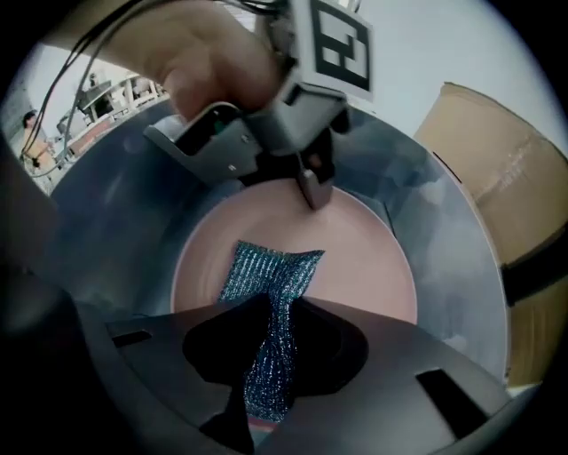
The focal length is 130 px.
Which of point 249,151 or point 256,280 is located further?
point 256,280

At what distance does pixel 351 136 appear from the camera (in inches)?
5.97

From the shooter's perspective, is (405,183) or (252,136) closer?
(252,136)

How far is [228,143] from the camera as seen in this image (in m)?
0.07

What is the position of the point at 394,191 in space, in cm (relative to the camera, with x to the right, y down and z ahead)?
(20.1, -6.3, 20.0)

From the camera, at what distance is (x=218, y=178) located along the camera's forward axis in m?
0.08

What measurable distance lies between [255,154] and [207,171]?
0.108 ft

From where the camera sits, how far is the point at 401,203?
184mm

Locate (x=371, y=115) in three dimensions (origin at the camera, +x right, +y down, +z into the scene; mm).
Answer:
(109, -137, 121)

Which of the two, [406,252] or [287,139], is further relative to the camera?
[406,252]

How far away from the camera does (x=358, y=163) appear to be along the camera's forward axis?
0.18 metres

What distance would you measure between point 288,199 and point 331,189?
0.05 metres

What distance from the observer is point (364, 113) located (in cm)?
12.1

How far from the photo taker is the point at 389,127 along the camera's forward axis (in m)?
0.12

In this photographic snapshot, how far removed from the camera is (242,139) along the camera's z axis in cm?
7.0

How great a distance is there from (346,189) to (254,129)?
0.21 metres

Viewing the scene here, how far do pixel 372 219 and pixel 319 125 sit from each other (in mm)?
146
